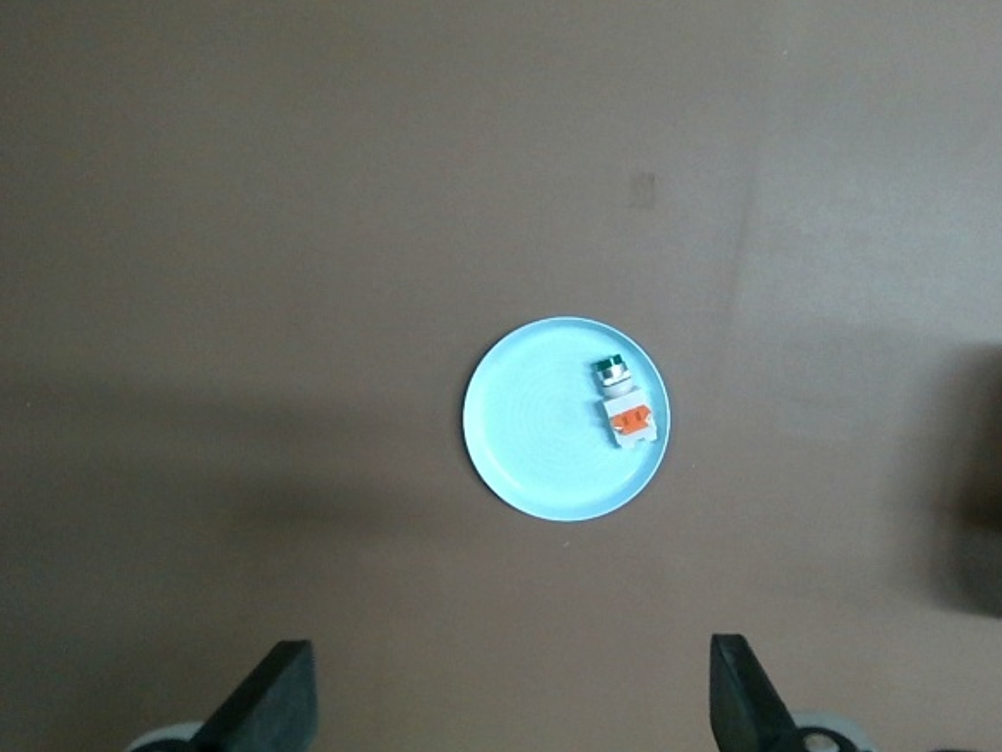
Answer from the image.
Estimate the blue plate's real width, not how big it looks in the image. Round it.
roughly 18 cm

